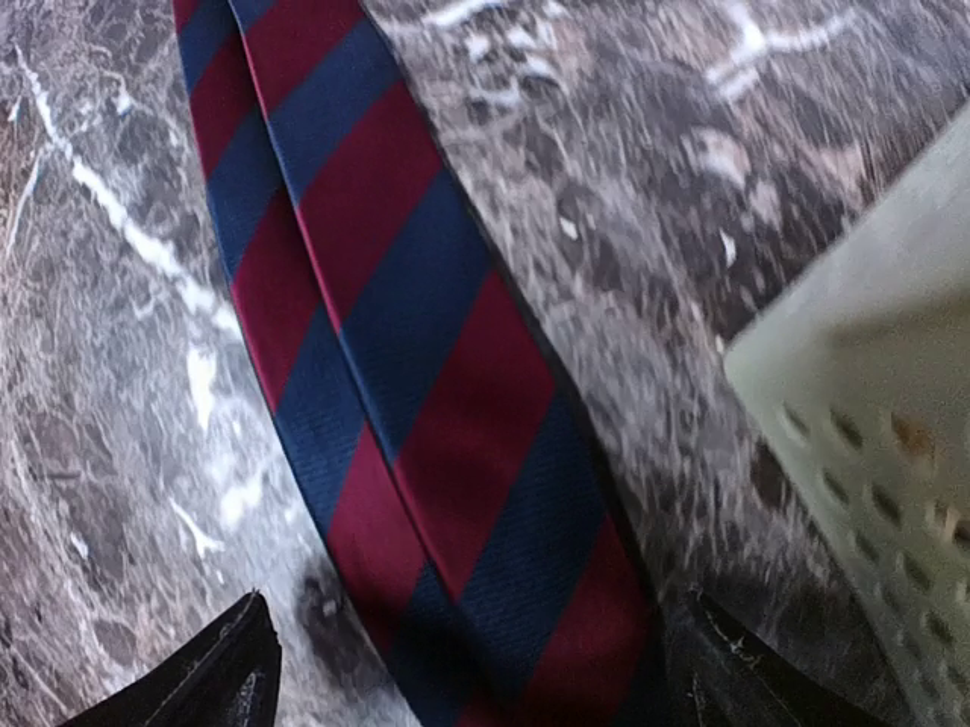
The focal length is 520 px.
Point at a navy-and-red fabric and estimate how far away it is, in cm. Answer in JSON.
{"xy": [435, 447], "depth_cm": 9.3}
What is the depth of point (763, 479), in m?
0.096
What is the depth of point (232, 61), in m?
0.111
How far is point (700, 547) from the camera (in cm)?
9.7
